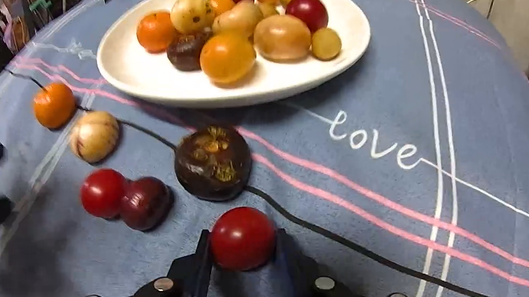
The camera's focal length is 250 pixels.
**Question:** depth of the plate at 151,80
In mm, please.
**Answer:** 190

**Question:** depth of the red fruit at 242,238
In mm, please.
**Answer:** 105

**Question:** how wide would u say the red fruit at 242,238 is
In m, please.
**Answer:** 0.029

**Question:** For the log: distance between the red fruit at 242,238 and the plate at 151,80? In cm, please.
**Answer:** 15.8

